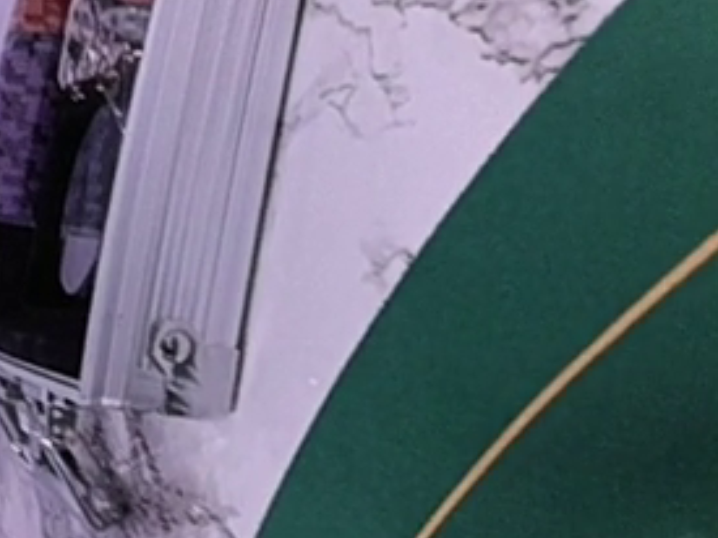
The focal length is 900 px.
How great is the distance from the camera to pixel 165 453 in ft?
0.71

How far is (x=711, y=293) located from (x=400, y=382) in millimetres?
56

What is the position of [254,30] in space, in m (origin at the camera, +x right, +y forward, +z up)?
(-0.023, 0.190, 0.052)

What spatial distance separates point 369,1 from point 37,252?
18.7cm

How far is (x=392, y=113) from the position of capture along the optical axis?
0.515ft

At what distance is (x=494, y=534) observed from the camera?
11.0cm

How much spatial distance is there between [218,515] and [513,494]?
3.65 inches

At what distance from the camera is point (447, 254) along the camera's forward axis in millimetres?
132

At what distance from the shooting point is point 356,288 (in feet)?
0.51

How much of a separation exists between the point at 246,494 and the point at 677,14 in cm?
12.2

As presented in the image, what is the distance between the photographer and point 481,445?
0.12 meters

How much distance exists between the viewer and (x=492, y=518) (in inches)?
4.38

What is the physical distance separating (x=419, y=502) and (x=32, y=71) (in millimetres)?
253

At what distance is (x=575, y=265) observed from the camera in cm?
10.9

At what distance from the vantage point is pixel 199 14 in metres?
0.18

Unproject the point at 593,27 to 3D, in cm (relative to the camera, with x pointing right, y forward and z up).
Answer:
(3.2, 11.7, 3.3)

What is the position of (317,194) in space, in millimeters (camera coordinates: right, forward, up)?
(-8, 175, 14)

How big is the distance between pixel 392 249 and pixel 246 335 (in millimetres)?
53
